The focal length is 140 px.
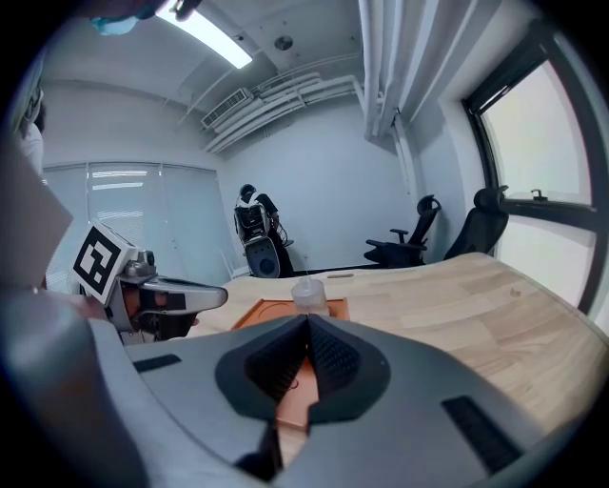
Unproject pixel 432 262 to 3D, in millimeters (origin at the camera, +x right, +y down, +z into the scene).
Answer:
(1460, 224, 1355)

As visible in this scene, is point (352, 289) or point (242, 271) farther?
point (242, 271)

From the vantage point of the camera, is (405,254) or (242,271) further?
(242,271)

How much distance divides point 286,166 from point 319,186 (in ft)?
2.115

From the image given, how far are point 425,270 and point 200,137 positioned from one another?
355.4 centimetres

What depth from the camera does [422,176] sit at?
1.343 m

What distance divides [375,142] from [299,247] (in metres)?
1.974

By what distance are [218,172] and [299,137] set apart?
1683 millimetres

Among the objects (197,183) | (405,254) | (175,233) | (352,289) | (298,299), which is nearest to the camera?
(298,299)

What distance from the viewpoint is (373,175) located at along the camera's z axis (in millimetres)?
1793

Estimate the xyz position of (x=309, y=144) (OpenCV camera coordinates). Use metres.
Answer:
(0.045, -1.530, 1.974)

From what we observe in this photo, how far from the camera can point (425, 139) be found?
3.386ft

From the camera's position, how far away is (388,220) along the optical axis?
1.829 m

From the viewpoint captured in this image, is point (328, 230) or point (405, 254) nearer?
point (405, 254)

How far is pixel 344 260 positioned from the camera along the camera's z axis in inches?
84.76

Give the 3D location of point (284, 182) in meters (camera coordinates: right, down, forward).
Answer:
(-0.368, -0.981, 2.206)

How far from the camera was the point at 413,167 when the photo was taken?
1.241m

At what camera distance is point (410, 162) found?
1242 mm

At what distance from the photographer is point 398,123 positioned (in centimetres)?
117.3

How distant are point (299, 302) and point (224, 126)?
9.230 ft

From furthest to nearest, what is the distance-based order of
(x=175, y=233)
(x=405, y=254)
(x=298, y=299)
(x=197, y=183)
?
(x=197, y=183), (x=175, y=233), (x=405, y=254), (x=298, y=299)

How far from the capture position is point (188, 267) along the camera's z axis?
1.811 metres

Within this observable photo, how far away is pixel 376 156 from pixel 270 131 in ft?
5.984
